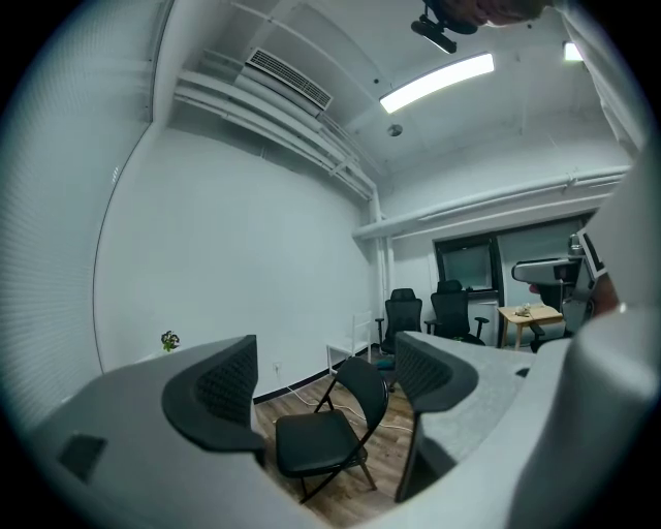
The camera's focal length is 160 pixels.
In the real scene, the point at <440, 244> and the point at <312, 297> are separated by 2.21 meters, point to point.
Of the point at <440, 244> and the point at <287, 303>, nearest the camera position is the point at <287, 303>.
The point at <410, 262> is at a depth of 2.35 meters.
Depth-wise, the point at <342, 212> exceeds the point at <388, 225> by 0.36 meters.
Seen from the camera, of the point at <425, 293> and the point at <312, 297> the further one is the point at <425, 293>.
